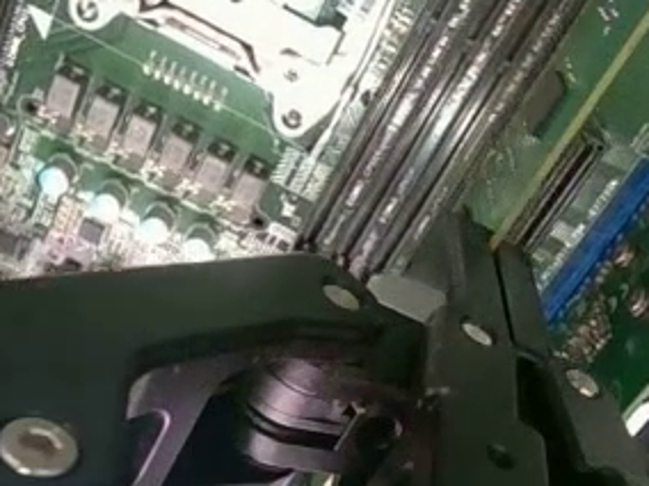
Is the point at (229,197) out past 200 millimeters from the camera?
yep
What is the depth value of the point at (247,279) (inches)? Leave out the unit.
4.5
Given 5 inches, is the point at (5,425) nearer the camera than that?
yep
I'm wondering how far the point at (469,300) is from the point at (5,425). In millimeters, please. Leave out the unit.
82
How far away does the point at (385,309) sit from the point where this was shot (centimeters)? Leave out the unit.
12.7
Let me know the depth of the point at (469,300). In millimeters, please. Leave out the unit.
141
